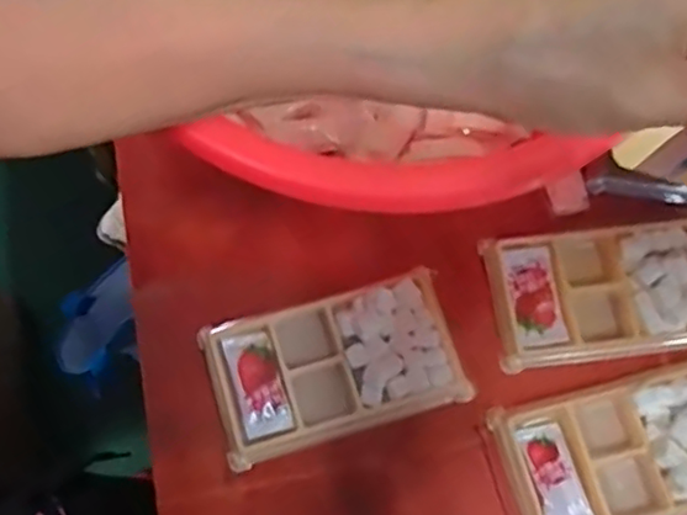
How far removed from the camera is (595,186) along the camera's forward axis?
1.454ft

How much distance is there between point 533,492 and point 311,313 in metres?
0.152

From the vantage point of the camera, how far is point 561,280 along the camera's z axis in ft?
1.387

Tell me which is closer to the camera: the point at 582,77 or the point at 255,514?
the point at 582,77

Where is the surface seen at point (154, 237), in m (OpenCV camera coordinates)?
(-0.113, -0.012, 0.431)

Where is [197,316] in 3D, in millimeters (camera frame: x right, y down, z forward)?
(-84, 34, 419)

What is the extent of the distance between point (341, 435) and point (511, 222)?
0.162 metres

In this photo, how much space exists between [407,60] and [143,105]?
10.0 cm

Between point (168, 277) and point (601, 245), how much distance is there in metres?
0.253

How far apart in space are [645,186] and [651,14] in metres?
0.267

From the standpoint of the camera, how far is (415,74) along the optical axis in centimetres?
20.7

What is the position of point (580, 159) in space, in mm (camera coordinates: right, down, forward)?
(104, -43, 325)

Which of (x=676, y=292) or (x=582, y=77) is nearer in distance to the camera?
(x=582, y=77)

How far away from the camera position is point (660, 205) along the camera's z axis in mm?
438

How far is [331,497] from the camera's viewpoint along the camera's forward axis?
392mm

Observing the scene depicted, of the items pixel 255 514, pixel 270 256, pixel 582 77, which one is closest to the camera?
pixel 582 77

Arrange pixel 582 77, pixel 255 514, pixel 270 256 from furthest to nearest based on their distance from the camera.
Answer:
pixel 270 256
pixel 255 514
pixel 582 77

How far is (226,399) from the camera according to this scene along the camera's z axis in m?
0.401

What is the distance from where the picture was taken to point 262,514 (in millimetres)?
388

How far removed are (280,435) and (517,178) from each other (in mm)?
184

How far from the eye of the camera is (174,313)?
41.9 centimetres

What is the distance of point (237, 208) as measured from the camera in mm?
434

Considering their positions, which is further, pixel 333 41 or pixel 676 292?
pixel 676 292
